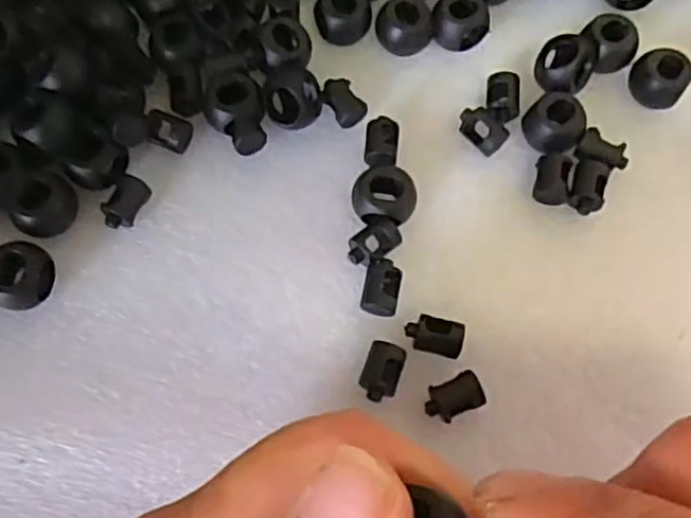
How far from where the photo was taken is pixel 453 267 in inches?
7.90

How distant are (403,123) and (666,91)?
0.078 metres

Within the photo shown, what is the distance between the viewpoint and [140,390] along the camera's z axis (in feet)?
0.612

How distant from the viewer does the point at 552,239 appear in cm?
20.7

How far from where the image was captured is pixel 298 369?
0.191 m

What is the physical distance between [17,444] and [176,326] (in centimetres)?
4.8

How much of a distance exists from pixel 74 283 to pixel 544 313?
127mm

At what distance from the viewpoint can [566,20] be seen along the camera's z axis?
233 mm

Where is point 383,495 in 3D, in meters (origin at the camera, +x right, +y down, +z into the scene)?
(0.005, 0.034, 0.105)

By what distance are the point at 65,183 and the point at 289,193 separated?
2.42 inches

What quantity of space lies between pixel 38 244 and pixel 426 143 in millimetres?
112

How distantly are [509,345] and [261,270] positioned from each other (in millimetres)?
69

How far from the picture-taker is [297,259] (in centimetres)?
20.0

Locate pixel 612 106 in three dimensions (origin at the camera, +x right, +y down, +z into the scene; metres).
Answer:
(0.080, -0.046, 0.222)

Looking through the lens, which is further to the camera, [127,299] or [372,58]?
[372,58]

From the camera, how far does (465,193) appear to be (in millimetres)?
210

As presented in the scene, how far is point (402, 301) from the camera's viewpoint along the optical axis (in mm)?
194

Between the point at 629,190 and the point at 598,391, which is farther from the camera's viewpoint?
the point at 629,190

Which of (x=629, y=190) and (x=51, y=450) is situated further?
(x=629, y=190)

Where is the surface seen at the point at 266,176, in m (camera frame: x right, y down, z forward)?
(-0.023, -0.024, 0.208)

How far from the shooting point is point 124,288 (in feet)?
0.641
